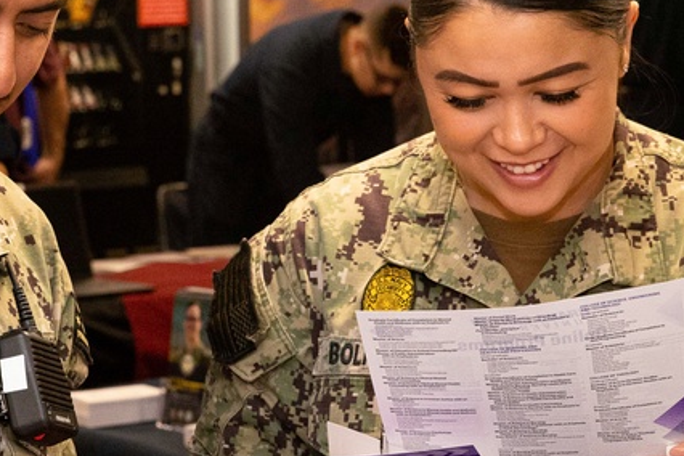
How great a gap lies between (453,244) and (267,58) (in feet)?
13.7

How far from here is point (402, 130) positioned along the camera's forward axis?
20.1 feet

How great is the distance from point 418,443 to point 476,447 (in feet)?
0.21

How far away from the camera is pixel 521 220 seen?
6.98ft

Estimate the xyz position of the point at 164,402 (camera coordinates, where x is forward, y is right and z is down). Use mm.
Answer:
(3644, -376, 370)

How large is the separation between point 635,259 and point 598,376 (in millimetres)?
282

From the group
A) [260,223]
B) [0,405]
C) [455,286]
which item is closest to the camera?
[0,405]

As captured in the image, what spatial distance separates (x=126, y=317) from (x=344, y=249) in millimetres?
2542

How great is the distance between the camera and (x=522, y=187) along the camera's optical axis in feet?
6.57

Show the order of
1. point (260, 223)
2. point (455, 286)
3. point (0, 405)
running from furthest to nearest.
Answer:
point (260, 223), point (455, 286), point (0, 405)

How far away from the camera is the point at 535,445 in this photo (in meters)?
1.86

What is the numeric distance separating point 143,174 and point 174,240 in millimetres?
4049

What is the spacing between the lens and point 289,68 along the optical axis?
6.13 m

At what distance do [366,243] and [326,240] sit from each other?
50 mm

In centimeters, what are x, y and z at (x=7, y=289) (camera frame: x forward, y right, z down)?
(185, -36, 7)

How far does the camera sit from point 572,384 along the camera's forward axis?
1.83 metres

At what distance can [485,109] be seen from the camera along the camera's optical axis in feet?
6.52

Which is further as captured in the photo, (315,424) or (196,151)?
(196,151)

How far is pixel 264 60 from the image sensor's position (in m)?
6.21

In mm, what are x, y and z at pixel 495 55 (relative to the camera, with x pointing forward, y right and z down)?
(1958, 171, -193)

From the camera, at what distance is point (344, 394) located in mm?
2061

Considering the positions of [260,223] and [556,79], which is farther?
[260,223]

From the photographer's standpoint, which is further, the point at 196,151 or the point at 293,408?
the point at 196,151
